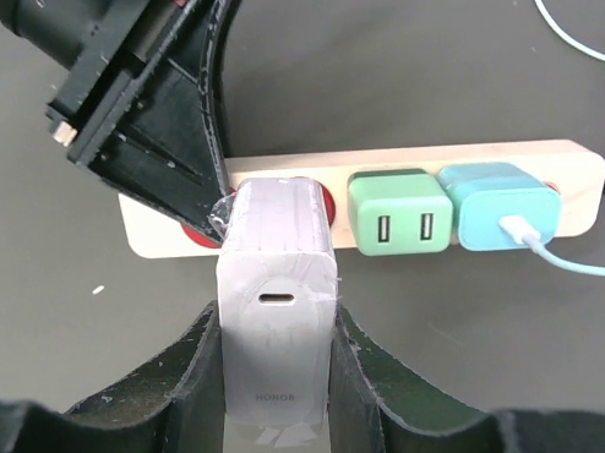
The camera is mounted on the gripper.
The direct distance between the surface at (x=382, y=293) and the surface at (x=343, y=282) works out to 2.4 cm.
From the lens, the surface at (x=501, y=230) is about 20.0 cm away.
The distance between the camera and the surface at (x=470, y=126) comes out to 29.5 cm.
In this image, the depth of the surface at (x=282, y=322) is roughly 11.7 cm.
The surface at (x=382, y=293) is at a depth of 28.6 cm.
Relative to the camera, the surface at (x=17, y=304) sits at a depth of 30.6 cm.
